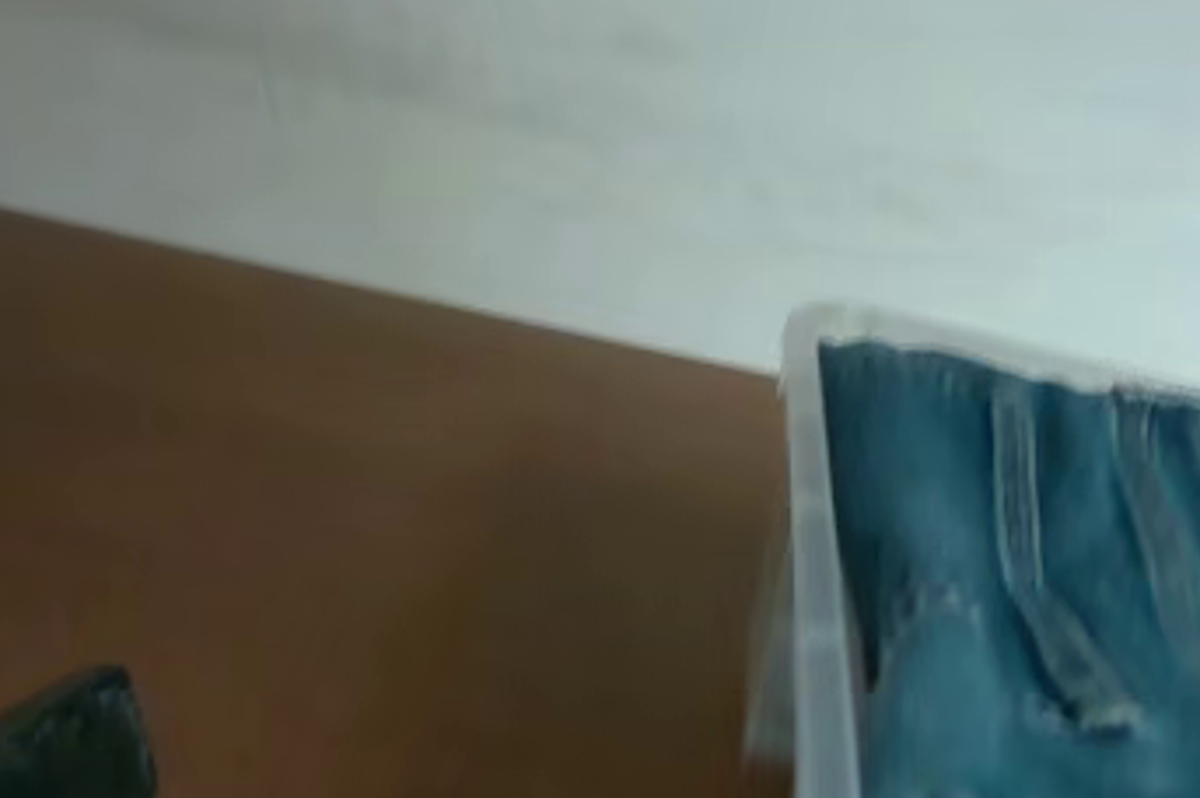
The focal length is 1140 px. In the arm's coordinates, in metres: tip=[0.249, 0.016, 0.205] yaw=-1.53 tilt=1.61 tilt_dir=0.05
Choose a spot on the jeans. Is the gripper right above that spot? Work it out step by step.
Jeans: at (1100, 540)
Where the gripper would land: below the picture
Error right in the picture ≈ 0.142 m
Error up in the picture ≈ 0.209 m
Picture right, in the arm's axes = (cos(yaw), sin(yaw)) = (cos(-1.53), sin(-1.53)) = (0.041, -0.999)
Picture up, in the arm's axes = (-sin(yaw), cos(yaw)) = (0.999, 0.041)
Move = error right × picture right + error up × picture up = 0.142 × (0.041, -0.999) + 0.209 × (0.999, 0.041) = (0.215, -0.133) m
Goal = tip + move = (0.249, 0.016) + (0.215, -0.133) = (0.464, -0.117) m
Length of the move = √(0.215² + (-0.133)²) = 0.253 m
Lined up (within 0.02 m)? 0.253 ≥ 0.02, so no
